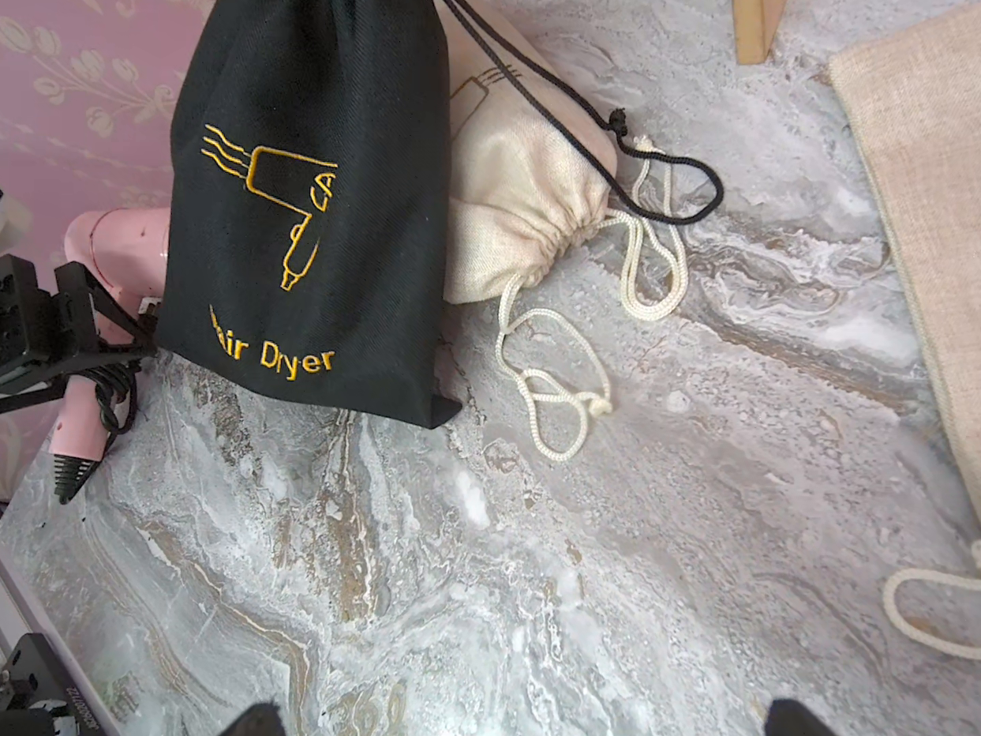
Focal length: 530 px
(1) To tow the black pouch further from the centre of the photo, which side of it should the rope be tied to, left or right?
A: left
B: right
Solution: A
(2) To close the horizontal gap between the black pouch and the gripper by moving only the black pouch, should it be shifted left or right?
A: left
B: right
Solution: B
